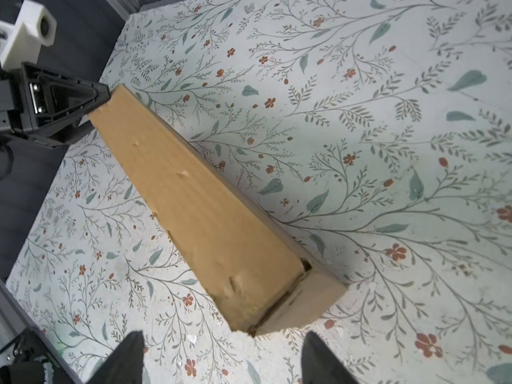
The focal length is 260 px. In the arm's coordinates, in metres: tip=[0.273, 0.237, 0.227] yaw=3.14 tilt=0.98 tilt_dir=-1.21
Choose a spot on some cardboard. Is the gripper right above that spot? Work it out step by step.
Cardboard: at (270, 287)
Spot straight below the gripper: (318, 329)
Offset right in the image ~ 0.007 m (as if seen from straight overhead; perspective puts the point's pixel left of the landing spot)
Offset up in the image ~ 0.023 m
Image right, in the arm's axes = (cos(yaw), sin(yaw)) = (cos(3.14), sin(3.14)) = (-1.000, 0.002)
Image up, in the arm's axes = (-sin(yaw), cos(yaw)) = (-0.002, -1.000)
Move = offset right * image right + offset up * image up = 0.007 * (-1.000, 0.002) + 0.023 * (-0.002, -1.000) = (-0.007, -0.023) m
Goal = tip + move = (0.273, 0.237) + (-0.007, -0.023) = (0.266, 0.214) m
Length of the move = sqrt((-0.007)**2 + (-0.023)**2) = 0.024 m
Lined up (within 0.02 m)? 0.024 >= 0.02, so no
